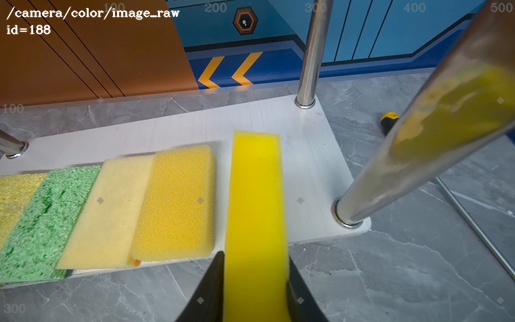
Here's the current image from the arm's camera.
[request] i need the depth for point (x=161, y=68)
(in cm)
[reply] 41.8 centimeters.
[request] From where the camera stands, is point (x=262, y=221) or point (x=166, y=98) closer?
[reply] Point (x=262, y=221).
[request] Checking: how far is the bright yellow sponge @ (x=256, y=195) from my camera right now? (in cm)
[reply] 8.3 centimeters.
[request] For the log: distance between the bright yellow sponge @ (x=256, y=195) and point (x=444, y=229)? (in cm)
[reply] 28.9 centimeters.
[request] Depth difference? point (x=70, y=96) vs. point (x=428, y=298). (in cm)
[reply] 27.6 centimeters.
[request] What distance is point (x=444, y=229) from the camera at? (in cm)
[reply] 22.7 centimeters.
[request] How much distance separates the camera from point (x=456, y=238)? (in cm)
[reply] 22.1 centimeters.
